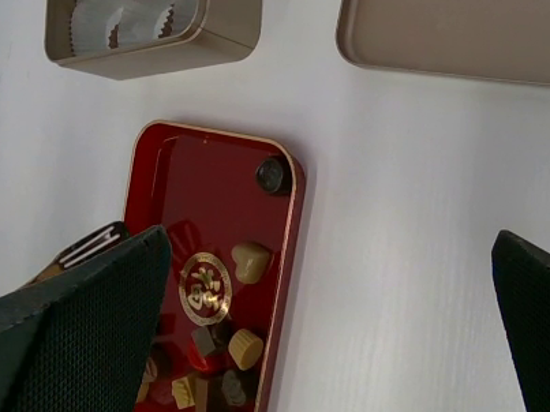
The separation between the fingertips and the chocolate at pixel (238, 385) measures 25 cm.
The arm's lateral step to align the jaws with the red tray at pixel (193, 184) is 11 cm left.
The remaining forward travel before the fingers are even with the red tray is 18 cm.
